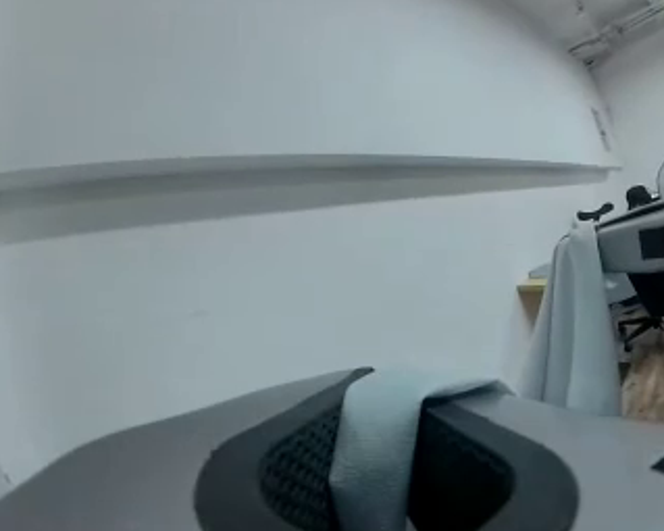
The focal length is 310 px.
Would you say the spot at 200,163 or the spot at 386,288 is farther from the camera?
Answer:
spot at 386,288
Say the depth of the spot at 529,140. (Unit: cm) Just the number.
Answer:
173
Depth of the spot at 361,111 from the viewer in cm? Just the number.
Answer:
112
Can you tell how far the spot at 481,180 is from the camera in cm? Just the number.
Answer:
160
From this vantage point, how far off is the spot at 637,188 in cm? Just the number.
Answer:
156
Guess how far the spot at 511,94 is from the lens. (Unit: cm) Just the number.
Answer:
169
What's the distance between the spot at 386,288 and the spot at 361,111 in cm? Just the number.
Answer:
72
